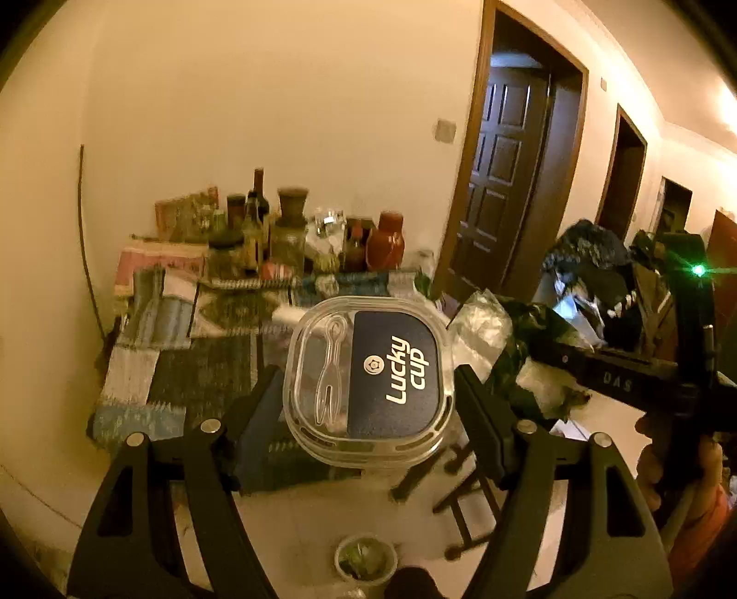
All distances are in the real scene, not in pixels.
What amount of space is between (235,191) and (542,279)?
5.581 feet

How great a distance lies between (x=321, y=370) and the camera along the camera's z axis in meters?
0.116

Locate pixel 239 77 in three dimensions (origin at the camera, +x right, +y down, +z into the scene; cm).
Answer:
(-39.3, -67.0, 60.5)

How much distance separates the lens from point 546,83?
3.606ft

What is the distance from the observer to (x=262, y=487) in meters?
0.397

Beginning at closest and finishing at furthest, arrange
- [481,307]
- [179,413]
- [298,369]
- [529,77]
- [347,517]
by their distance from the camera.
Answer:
[298,369] < [481,307] < [179,413] < [347,517] < [529,77]

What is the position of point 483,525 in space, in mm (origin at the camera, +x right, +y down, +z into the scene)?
(449, 887, 765)

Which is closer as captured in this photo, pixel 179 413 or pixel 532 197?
pixel 179 413

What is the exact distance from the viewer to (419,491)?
896 mm

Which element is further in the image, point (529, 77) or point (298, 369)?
point (529, 77)

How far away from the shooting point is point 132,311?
0.456 metres

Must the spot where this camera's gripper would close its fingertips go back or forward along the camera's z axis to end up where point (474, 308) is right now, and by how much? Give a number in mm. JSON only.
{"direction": "forward", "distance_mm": 78}

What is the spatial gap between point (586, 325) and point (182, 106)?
1885 millimetres

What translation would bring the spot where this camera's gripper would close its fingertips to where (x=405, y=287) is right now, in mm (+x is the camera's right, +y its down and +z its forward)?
(101, -59, 636)

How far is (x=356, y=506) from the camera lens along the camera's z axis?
2.672 ft

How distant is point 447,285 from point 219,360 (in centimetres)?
201.5

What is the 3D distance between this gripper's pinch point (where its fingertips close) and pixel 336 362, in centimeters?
2.0

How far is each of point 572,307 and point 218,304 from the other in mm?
1512

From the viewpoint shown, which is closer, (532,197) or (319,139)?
(319,139)

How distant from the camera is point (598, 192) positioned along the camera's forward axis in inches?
53.04

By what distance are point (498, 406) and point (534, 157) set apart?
6.065 ft

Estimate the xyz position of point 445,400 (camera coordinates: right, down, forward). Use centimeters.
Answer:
(3.2, 4.3, 11.0)

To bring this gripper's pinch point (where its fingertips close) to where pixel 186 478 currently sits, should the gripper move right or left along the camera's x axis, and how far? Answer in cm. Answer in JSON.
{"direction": "left", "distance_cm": 4.8}

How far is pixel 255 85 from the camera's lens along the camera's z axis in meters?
0.640

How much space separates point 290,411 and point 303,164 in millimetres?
895

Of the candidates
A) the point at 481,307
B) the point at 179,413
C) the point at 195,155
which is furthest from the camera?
the point at 195,155

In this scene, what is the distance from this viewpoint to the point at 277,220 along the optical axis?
26.34 inches
